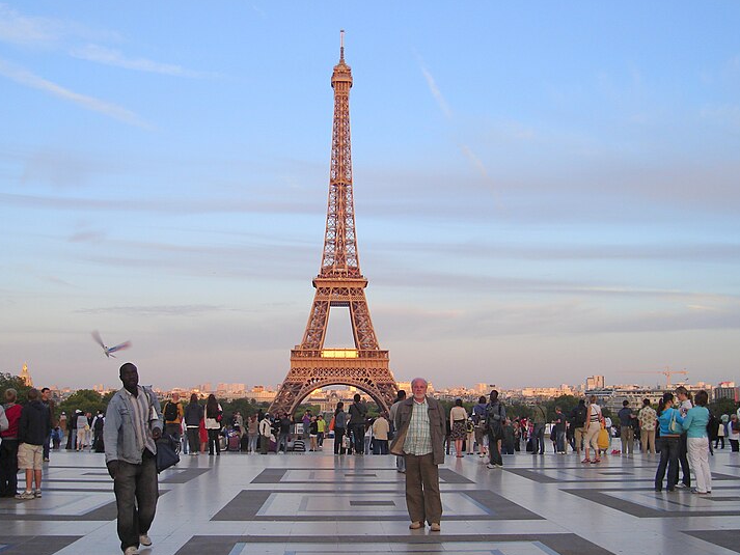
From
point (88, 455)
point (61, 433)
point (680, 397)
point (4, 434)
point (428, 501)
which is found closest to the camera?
point (428, 501)

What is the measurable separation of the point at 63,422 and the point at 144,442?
934 inches

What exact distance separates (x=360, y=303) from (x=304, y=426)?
1648 inches

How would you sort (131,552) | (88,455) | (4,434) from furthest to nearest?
1. (88,455)
2. (4,434)
3. (131,552)

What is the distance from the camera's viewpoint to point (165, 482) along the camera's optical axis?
1602 centimetres

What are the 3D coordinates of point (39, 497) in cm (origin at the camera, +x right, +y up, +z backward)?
(-494, -329, -1354)

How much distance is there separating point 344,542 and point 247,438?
67.8 feet

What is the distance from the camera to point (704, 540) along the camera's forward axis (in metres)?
9.72

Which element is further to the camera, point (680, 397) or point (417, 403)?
point (680, 397)

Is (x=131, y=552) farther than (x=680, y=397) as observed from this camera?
No

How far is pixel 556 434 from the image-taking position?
25.7 meters

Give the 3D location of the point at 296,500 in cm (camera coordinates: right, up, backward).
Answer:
(-110, -332, -1345)

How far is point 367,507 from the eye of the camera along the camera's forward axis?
41.5 ft

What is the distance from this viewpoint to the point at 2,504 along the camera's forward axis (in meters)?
12.7

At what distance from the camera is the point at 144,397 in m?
9.50

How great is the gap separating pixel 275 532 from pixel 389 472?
8694 millimetres

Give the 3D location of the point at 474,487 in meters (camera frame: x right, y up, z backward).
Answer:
(1.80, -3.59, -15.47)

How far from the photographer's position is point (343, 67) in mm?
77418

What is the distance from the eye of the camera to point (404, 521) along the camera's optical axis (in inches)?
445

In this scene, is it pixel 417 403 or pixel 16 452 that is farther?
pixel 16 452

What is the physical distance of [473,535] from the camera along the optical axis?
33.2 ft

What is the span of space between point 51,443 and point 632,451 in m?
18.4

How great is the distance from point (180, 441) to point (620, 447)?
44.1ft
